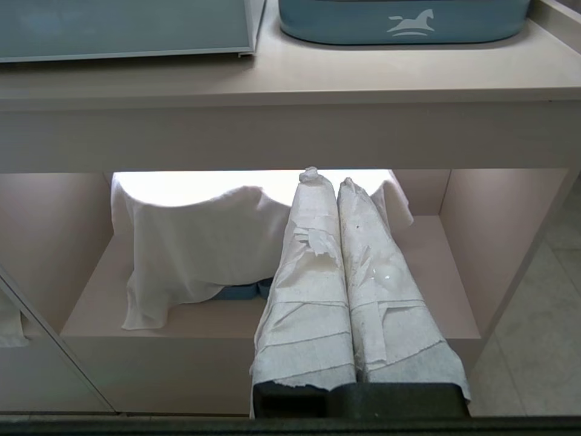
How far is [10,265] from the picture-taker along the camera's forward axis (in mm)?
661

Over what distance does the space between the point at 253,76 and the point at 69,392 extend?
0.917m

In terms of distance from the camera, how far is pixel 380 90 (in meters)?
0.398

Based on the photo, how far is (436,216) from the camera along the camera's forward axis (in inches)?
38.36

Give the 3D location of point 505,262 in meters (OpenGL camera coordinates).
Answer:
(0.351, -0.073, -0.625)

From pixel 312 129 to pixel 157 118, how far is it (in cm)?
17.3

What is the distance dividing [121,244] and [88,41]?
59.9cm

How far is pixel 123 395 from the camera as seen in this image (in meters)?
0.950

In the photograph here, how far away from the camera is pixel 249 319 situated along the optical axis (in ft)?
2.567

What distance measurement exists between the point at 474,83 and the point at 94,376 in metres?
0.945

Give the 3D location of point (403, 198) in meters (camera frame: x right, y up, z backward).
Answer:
(0.213, 0.036, -0.735)

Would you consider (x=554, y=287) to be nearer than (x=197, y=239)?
No

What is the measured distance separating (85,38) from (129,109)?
10.1cm

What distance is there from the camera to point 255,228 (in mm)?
692

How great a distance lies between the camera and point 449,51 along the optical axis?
1.541 feet

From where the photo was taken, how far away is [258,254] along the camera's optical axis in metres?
0.715

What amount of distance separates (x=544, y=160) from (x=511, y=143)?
57mm

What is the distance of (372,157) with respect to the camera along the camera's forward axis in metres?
0.462

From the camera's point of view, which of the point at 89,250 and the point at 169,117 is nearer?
the point at 169,117

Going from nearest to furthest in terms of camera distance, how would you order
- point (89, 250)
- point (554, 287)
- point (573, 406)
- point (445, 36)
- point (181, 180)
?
1. point (445, 36)
2. point (181, 180)
3. point (89, 250)
4. point (573, 406)
5. point (554, 287)

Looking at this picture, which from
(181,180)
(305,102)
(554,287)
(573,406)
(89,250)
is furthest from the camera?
(554,287)

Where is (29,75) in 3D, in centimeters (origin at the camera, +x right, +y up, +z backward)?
(-30.5, 16.6, -46.1)

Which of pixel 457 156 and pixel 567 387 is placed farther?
pixel 567 387
